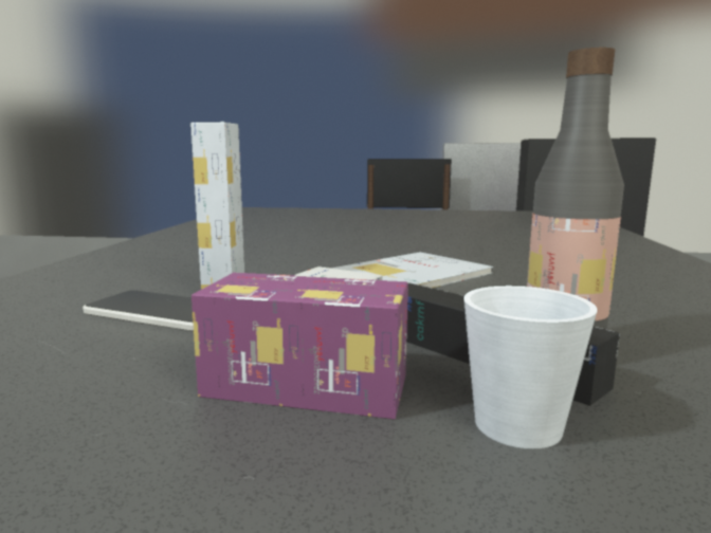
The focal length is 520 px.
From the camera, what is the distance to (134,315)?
0.495 metres

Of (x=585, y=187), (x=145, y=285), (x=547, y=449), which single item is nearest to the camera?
(x=547, y=449)

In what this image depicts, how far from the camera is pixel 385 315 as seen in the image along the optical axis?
30.9cm

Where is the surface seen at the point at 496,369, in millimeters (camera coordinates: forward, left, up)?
(287, -77, -56)

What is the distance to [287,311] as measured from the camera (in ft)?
1.051

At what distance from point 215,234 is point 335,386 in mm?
289

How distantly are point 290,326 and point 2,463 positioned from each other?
0.172 meters

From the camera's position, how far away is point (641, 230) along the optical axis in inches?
62.52

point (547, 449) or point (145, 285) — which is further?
point (145, 285)

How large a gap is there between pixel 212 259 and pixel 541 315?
359 millimetres

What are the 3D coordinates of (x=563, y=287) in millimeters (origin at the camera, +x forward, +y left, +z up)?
(386, -151, -15)

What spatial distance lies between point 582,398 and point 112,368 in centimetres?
33.9

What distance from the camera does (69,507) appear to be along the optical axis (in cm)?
23.7

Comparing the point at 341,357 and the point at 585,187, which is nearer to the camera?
the point at 341,357

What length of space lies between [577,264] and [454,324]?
9.9 cm

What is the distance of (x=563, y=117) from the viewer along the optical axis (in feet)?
1.263

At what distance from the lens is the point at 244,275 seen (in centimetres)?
38.2

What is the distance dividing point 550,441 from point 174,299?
0.398 m

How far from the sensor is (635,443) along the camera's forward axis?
302 mm

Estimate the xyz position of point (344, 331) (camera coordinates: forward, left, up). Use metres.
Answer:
(0.316, 0.007, -0.040)

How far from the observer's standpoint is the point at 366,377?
320mm

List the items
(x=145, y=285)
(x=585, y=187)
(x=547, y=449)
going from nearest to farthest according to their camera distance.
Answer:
(x=547, y=449) → (x=585, y=187) → (x=145, y=285)
